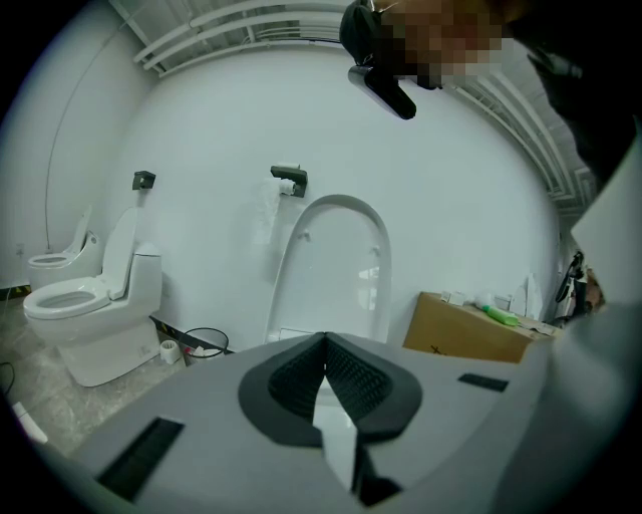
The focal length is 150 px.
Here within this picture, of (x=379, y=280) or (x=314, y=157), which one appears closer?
(x=379, y=280)

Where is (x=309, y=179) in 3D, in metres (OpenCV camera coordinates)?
(-0.061, -0.390, 0.702)

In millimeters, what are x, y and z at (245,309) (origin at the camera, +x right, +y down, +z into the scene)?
(-396, 271, 714)

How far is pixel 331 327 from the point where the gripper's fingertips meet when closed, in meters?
0.414

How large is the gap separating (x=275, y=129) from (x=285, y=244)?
66.7cm

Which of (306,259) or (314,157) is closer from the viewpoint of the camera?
(306,259)

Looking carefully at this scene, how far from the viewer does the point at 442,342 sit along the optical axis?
49.4 cm

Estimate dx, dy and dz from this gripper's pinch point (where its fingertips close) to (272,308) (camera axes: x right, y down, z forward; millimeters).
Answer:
(-163, 107, 339)

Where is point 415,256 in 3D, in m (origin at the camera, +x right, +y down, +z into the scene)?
(0.499, -0.005, 0.731)

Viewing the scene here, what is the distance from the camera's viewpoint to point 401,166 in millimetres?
711

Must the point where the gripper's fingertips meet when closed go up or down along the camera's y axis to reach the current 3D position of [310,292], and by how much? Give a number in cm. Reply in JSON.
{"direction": "down", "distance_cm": 6.1}

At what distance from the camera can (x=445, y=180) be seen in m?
0.721

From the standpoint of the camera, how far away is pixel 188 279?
702 millimetres

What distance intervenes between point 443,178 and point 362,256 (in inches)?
31.57

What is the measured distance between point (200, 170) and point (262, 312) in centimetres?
89.9

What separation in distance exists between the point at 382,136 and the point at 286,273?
35.85 inches

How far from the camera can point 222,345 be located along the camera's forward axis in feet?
2.223

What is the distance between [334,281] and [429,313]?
54.2 centimetres

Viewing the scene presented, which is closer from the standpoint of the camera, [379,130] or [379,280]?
[379,280]

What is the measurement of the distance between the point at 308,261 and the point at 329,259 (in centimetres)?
7.1

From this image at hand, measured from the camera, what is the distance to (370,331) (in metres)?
0.494

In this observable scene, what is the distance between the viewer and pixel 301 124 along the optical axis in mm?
685

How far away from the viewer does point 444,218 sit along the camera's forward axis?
72.8cm

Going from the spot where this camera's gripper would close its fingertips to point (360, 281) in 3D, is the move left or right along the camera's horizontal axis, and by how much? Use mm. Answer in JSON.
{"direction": "right", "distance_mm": 126}

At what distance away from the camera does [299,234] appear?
0.492 m
